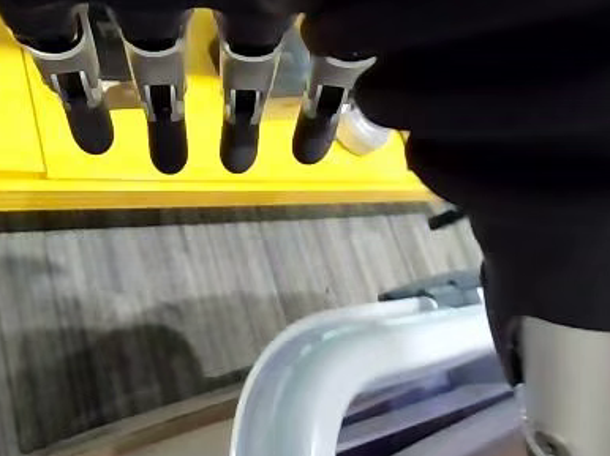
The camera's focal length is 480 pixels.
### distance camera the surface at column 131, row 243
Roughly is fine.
Around 680 millimetres.

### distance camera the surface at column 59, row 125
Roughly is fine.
Around 400 millimetres.

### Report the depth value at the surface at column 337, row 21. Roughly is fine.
Around 60 millimetres.

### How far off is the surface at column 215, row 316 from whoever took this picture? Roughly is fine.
Around 731 millimetres.

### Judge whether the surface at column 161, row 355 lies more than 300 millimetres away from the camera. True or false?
True.

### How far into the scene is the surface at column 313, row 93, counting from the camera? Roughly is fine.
Around 150 millimetres.

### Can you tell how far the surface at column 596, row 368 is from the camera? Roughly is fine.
Around 65 millimetres.

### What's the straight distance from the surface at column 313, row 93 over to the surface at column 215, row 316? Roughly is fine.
Around 624 millimetres.

